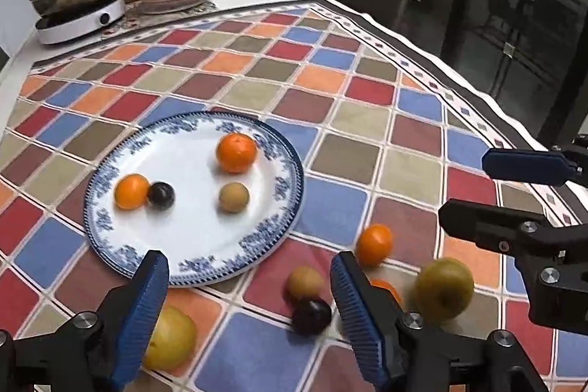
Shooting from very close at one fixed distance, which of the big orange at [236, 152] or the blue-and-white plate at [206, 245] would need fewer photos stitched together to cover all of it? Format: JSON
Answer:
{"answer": "the big orange"}
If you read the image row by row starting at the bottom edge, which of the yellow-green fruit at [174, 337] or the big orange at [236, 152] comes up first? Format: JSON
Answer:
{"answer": "the yellow-green fruit"}
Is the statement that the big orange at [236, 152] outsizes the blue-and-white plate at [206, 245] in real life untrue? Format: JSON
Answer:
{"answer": "yes"}
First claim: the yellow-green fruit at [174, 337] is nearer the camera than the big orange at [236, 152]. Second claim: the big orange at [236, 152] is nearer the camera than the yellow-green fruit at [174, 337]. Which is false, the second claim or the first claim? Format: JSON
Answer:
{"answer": "the second claim"}
